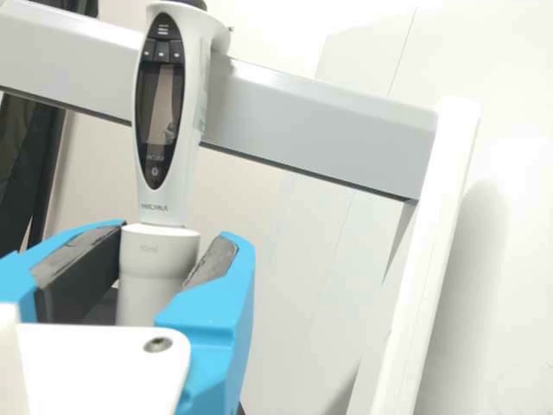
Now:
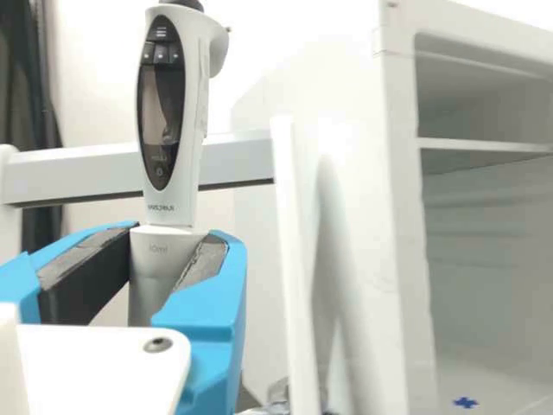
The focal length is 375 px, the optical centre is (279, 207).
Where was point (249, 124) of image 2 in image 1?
[354, 71]
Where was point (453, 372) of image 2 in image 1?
out of view
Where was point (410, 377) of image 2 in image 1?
out of view
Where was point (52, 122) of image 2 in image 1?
out of view
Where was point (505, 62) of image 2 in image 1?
out of view
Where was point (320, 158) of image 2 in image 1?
[480, 182]
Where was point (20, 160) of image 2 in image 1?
[21, 16]
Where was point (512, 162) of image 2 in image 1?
out of view
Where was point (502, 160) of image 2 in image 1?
out of view
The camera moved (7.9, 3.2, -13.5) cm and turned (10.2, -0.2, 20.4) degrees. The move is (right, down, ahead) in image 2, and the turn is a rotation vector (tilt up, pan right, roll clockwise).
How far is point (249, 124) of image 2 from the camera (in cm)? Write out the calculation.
Same point in image 1: (354, 71)
Lens distortion: small
Corrected for the turn = (354, 71) rotated by (-10.2, 0.2, -20.4) degrees = (313, 125)
Parallax in x = 313 − 249 = 64 px
Pixels from centre = 313 − 279 = 34 px
Depth = (focal length × move right − pixels from centre × move ahead) ÷ parallax = (375 × 7.9 − 34 × (-13.5)) ÷ 64 = (2962.5 − (-459)) ÷ 64 = 3421.5 ÷ 64 = 53.5 cm
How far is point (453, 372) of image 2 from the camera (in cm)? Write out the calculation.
Same point in image 1: out of view, so can't triangulate
Depth by eye ≈ 50.0 cm
